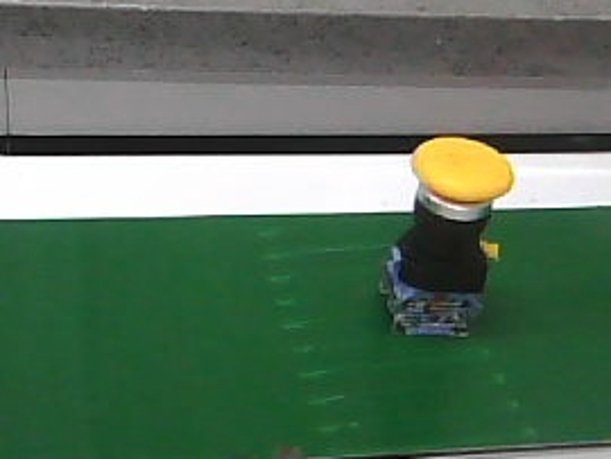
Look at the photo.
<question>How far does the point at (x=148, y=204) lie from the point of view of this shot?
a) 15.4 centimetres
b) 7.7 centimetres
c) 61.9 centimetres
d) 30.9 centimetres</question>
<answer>c</answer>
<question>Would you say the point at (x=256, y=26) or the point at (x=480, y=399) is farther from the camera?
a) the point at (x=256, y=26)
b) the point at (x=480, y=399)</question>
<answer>a</answer>
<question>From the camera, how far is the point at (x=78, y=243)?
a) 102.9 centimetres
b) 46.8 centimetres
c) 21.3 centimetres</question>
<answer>b</answer>
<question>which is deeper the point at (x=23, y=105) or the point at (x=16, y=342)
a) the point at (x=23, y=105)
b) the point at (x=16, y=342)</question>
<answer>a</answer>
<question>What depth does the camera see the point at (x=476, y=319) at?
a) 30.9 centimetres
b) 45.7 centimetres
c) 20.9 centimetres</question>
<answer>b</answer>
